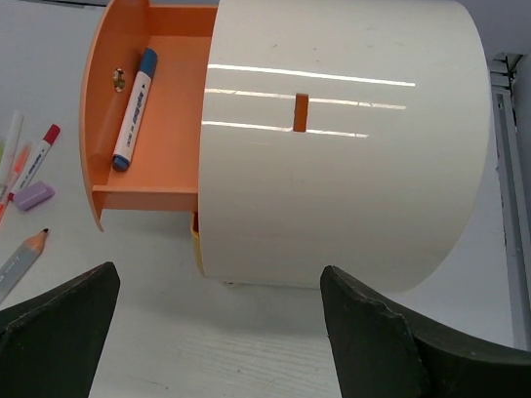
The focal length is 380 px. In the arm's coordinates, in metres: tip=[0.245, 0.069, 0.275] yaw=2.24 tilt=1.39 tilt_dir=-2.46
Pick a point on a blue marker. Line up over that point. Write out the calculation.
Blue marker: at (124, 146)
Going straight down, the gripper lands at: (238, 374)
Offset right in the picture: about -0.076 m
Offset up in the picture: about 0.125 m
Picture right, in the arm's axes = (cos(yaw), sin(yaw)) = (cos(2.24), sin(2.24)) = (-0.620, 0.784)
Picture up, in the arm's axes = (-sin(yaw), cos(yaw)) = (-0.784, -0.620)
Move = offset right * picture right + offset up * picture up = -0.076 * (-0.620, 0.784) + 0.125 * (-0.784, -0.620) = (-0.051, -0.137) m
New position = tip + move = (0.245, 0.069) + (-0.051, -0.137) = (0.194, -0.068) m
Length of the move = sqrt((-0.051)^2 + (-0.137)^2) = 0.146 m
Lined up already (within 0.02 m)? 0.146 >= 0.02, so no
